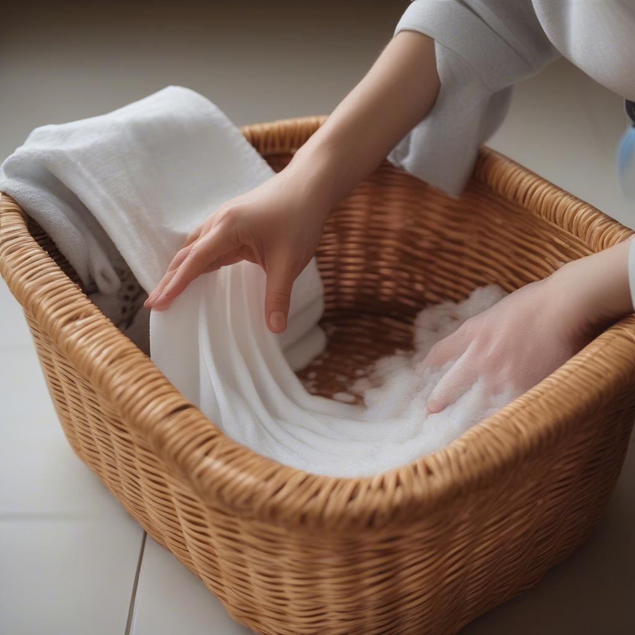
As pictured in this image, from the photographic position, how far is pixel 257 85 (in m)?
1.49

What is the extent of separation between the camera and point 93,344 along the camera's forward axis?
582 millimetres

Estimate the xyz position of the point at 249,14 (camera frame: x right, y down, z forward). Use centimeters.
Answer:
(-15, -65, 169)

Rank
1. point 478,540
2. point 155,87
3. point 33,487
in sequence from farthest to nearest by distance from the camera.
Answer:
point 155,87 → point 33,487 → point 478,540

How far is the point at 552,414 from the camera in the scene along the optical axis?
1.70 ft

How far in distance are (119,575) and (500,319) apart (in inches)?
16.7

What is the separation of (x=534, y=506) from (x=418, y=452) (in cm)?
10

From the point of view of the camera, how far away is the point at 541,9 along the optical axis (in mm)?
688

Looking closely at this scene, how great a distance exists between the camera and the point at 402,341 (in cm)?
92

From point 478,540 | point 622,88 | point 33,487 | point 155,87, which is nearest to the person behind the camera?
point 478,540

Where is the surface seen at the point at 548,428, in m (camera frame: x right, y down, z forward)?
(0.15, 0.07, 0.51)

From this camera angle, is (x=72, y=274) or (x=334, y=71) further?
(x=334, y=71)

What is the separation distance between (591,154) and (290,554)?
3.38 feet

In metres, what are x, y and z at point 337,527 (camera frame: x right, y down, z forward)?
(0.01, 0.12, 0.47)

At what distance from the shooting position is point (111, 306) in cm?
79

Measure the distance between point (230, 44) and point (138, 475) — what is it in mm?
1162

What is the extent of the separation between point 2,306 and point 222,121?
16.5 inches

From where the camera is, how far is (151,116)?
826 mm

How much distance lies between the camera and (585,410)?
531 mm

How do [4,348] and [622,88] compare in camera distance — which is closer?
[622,88]

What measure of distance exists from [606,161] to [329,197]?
74 cm

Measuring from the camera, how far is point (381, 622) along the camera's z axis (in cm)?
59
